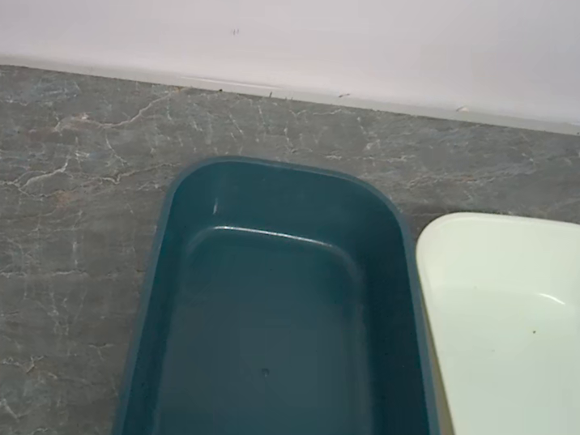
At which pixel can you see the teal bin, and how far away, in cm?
(284, 176), 40.2 cm

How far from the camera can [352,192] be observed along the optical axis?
1.329 feet

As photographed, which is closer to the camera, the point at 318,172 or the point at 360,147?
the point at 318,172

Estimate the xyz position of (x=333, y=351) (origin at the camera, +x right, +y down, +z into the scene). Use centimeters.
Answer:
(2.6, 8.4, 38.7)

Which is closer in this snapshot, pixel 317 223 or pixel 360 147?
pixel 317 223

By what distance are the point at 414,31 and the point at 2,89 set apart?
40.4cm

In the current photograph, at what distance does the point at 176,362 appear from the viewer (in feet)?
1.166

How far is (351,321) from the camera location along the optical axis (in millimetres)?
404

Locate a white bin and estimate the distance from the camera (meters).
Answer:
(528, 224), 0.413 meters

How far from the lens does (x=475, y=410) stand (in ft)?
1.269

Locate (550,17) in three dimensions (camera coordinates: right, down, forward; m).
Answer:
(0.236, -0.177, 0.553)

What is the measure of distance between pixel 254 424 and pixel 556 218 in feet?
1.068

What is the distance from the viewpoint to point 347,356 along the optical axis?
387 mm

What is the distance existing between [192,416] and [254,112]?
287 millimetres

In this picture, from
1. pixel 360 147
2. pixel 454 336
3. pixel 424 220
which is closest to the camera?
pixel 454 336

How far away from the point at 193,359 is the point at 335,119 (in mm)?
279

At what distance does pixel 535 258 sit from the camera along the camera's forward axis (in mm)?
431

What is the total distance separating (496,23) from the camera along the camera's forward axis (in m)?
0.554

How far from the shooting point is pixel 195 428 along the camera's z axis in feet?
1.095
